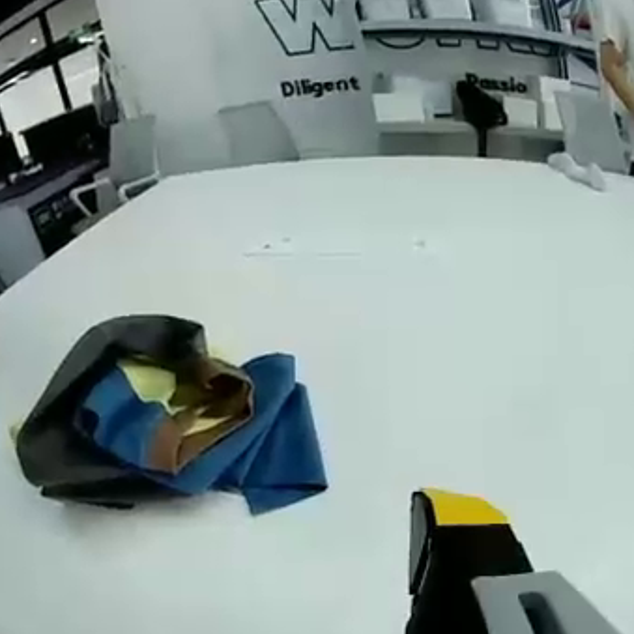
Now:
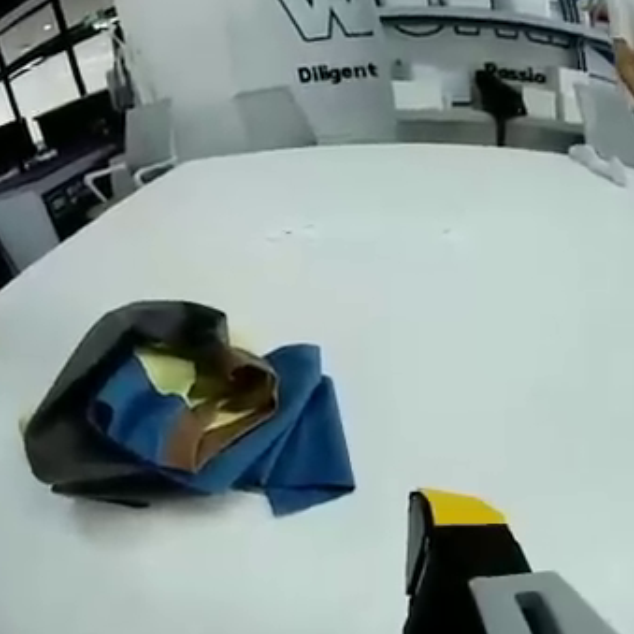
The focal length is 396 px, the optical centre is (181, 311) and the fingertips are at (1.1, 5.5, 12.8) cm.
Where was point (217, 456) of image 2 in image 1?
[196, 459]
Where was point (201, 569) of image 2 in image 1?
[183, 565]
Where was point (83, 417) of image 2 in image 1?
[70, 424]
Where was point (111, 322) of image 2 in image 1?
[95, 336]
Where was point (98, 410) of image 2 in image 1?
[84, 417]
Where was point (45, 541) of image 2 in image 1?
[36, 542]
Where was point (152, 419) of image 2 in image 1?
[134, 426]
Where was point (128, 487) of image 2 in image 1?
[114, 489]
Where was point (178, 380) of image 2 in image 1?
[160, 389]
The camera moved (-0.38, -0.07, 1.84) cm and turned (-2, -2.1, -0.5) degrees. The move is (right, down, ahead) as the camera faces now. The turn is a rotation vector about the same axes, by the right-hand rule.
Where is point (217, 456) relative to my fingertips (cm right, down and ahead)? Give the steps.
In image 1: (196, 459)
Lens distortion: small
Corrected for the turn = (196, 459) rotated by (2, 2.1, 0.5) degrees = (209, 444)
Parallax in y = 444 − 456 = -12 px
Pixels from centre = 444 − 311 = 133 px
Depth = (focal length × move down − pixels from centre × move ahead) ÷ parallax = (396 × (-0.07) − 133 × 1.84) ÷ (-12) = (-27.72 − 244.72) ÷ (-12) = -272.44 ÷ (-12) = 22.7 cm
Right of the camera ≈ 2.2 cm
Down from the camera ≈ 8.8 cm
From the fingertips = (right, down, depth) − fingertips = (2.2, 8.8, 22.7) − (1.1, 5.5, 12.8) = (1.1, 3.3, 9.9) cm
Between the fingers? no
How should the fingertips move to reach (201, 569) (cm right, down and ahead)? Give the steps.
In image 1: (183, 565)
Lens distortion: large, but it has little effect on this depth
Corrected for the turn = (183, 565) rotated by (2, 2.1, 0.5) degrees = (195, 546)
Parallax in y = 546 − 569 = -23 px
Pixels from centre = 546 − 311 = 235 px
Depth = (focal length × move down − pixels from centre × move ahead) ÷ parallax = (396 × (-0.07) − 235 × 1.84) ÷ (-23) = (-27.72 − 432.4) ÷ (-23) = -460.12 ÷ (-23) = 20.0 cm
Right of the camera ≈ 1.2 cm
Down from the camera ≈ 15.4 cm
From the fingertips = (right, down, depth) − fingertips = (1.2, 15.4, 20.0) − (1.1, 5.5, 12.8) = (0.1, 9.9, 7.2) cm
Between the fingers? no
